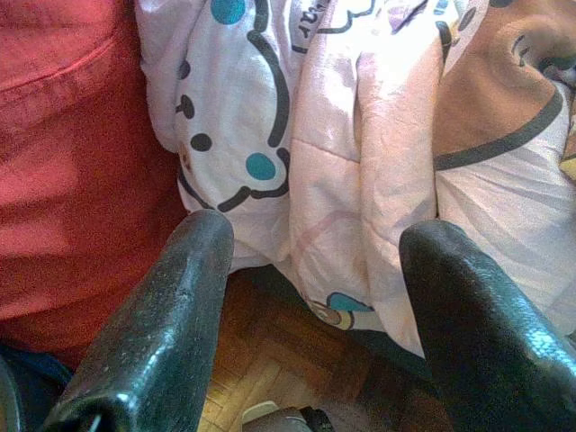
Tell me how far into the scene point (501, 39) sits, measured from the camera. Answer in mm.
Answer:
~196 mm.
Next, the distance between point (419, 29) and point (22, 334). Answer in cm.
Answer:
~46.3 cm.
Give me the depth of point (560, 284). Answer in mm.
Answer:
~228 mm.
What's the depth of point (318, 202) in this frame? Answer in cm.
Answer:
~28.5 cm.
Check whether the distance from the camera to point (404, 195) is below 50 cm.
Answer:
Yes.
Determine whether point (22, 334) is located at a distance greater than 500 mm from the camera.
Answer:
No.
